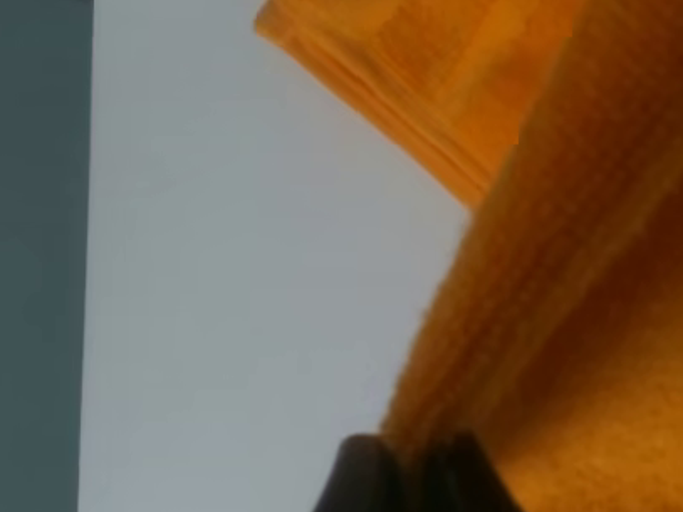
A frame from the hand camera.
From where the camera stands, is point [438, 212] or point [9, 103] closer? Reply in plain English.
The nearer to the camera, of point [438, 212] and point [9, 103], is point [438, 212].
From where the camera stands, is point [12, 511] or point [405, 269] closer? Reply in plain English.
The nearer to the camera, of point [12, 511] and point [405, 269], is point [405, 269].
what is distance of point [242, 26] to the camera
(Unit: cm) Reply in plain English.
Looking through the camera, point [242, 26] is about 34.0 cm away.
What's the depth to point [145, 56] in cm? Reply in plain English.
Point [145, 56] lies at roughly 38.1 cm from the camera.
What's the distance to point [225, 44] from the camera position in cm? Reply in plain English.
The z-distance from the camera to point [225, 44] is 34.6 cm.
what's the real distance point [405, 269] to point [225, 44]
(Unit: cm) Reply in plain English.
The 3D distance between point [405, 269] and point [225, 44] comes to 10.6 cm.
